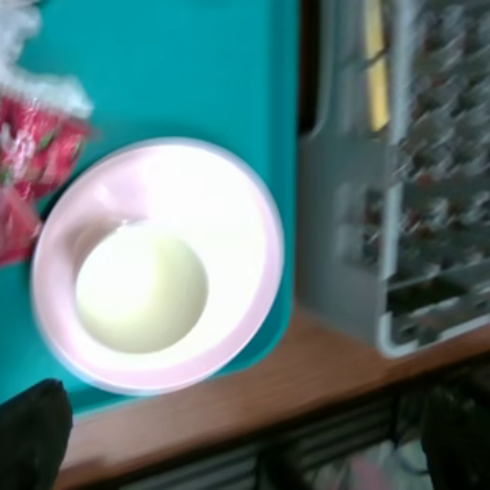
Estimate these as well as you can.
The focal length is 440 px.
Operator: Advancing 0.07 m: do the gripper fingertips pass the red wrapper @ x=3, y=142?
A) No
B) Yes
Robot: A)
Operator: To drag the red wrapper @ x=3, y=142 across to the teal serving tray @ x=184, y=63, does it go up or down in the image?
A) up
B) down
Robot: A)
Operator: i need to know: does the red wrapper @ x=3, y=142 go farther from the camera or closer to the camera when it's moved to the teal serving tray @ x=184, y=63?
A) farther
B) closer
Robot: A)
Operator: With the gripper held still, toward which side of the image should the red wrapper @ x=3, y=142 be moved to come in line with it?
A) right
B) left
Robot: A)
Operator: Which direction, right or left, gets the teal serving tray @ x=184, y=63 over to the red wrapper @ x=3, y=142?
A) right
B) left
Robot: B)
